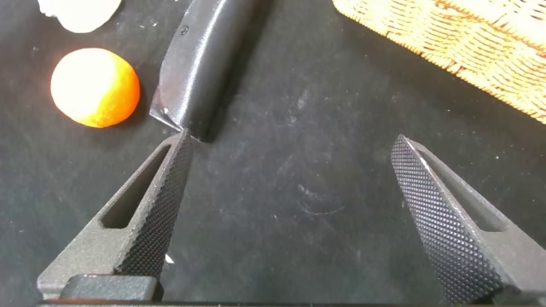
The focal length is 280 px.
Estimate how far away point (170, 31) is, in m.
0.29
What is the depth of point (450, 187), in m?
0.09
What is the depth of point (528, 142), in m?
0.19
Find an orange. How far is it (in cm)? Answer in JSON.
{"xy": [95, 86], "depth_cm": 24.6}
